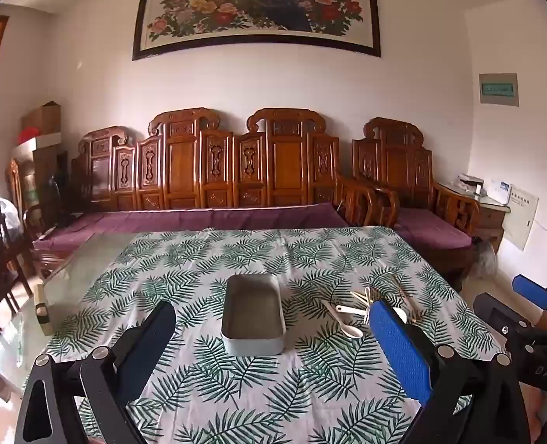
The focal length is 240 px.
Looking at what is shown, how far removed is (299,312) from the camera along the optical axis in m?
0.529

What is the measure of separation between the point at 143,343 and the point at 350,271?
67.6cm

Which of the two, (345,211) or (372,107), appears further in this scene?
(372,107)

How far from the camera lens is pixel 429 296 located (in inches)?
21.76

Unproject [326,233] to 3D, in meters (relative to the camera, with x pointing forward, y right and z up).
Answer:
(0.924, 0.207, -0.045)

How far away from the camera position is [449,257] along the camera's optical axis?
1.099 m

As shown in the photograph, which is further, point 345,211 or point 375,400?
point 345,211

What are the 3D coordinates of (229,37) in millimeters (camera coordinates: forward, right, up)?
(1268, -296, 1271)

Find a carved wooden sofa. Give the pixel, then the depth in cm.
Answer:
(233,164), 152.3 cm

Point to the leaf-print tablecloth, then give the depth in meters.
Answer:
[257,405], 0.308 meters

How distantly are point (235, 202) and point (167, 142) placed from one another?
647 millimetres

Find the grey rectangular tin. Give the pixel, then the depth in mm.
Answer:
(254,314), 518 mm

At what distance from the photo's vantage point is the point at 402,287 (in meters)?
0.602

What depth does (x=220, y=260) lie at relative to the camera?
28.92 inches

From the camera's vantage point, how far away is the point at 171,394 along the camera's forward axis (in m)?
0.309

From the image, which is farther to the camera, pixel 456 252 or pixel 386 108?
pixel 386 108

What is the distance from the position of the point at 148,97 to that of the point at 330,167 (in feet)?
4.574

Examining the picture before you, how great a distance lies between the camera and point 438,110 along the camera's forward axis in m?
1.481

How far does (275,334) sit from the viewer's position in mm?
461

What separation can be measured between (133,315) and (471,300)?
1.899 metres
